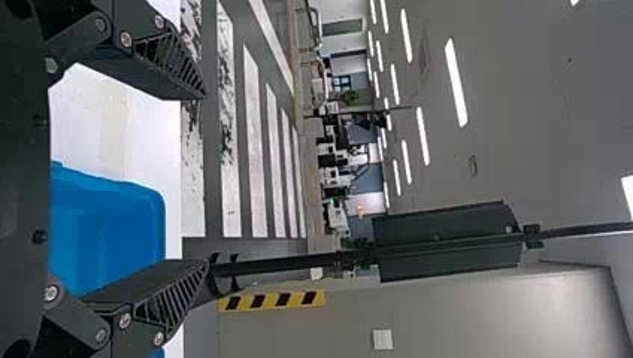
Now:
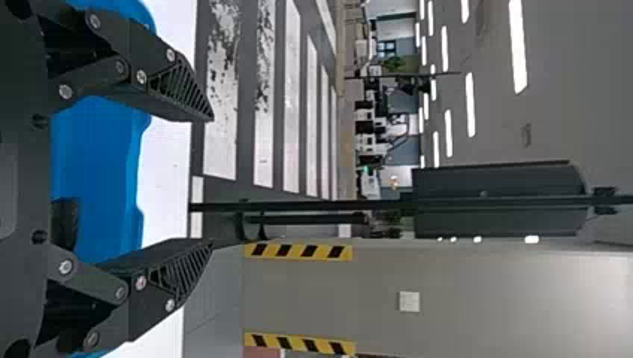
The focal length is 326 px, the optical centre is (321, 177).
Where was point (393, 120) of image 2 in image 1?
[354, 151]
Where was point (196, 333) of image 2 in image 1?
out of view
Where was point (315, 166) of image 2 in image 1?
[282, 206]
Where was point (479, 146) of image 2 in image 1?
[435, 175]
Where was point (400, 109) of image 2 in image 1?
[360, 141]
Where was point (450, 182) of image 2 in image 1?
[405, 229]
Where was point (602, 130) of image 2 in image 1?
[532, 161]
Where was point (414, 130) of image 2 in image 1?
[374, 158]
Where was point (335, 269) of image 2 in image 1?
[309, 315]
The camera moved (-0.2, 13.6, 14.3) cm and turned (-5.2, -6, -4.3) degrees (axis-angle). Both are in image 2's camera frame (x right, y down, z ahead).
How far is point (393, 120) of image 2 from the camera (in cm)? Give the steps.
Same point in image 1: (354, 151)
Lens distortion: small
With the camera's turn undone = (354, 151) rotated by (5.2, 6, 4.3) degrees = (393, 124)
Disparity in y = 124 − 120 = 4 px, too small to triangulate
Estimated depth ≈ 1063.7 cm
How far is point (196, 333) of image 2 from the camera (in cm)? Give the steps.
Same point in image 1: out of view, so can't triangulate
Estimated depth ≈ 178.3 cm
